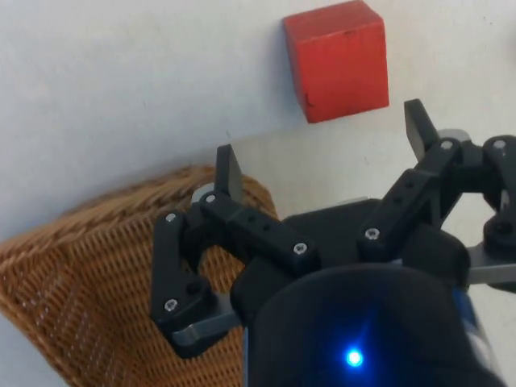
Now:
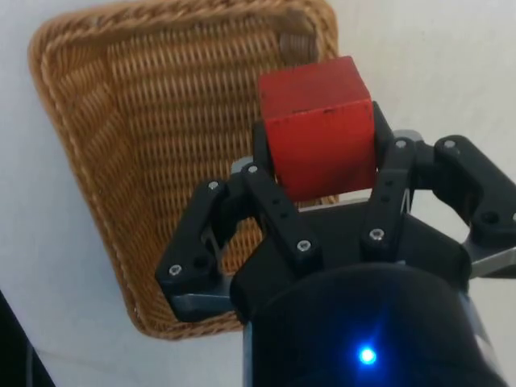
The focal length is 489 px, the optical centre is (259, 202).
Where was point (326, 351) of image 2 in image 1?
on the gripper
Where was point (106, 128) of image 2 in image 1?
[74, 308]
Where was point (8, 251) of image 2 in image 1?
out of view
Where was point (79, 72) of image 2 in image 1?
[35, 270]
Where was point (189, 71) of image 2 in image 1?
[144, 239]
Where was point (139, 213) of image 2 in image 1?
[124, 368]
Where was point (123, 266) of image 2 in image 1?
out of view
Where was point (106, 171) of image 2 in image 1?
[81, 348]
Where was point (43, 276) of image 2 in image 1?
out of view
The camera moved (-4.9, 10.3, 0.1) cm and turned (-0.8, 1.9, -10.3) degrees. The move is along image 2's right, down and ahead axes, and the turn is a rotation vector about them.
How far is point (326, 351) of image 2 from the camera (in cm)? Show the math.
In image 1: it moves with the camera, so can't triangulate
Depth by eye ≈ 10.5 cm
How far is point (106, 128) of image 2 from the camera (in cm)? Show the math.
In image 1: (74, 308)
Lens distortion: small
Without the rotation = (74, 308) rotated by (0.8, -1.9, 10.3) degrees = (40, 266)
Disparity in y = 266 - 128 = 138 px
Pixels from centre = 266 - 202 = 64 px
Depth = (focal length * move down - pixels from centre * move ahead) / disparity = (489 * 10.3 - 64 * 0.1) / 138 = (5036.7 - 6.4) / 138 = 5030.3 / 138 = 36.5 cm
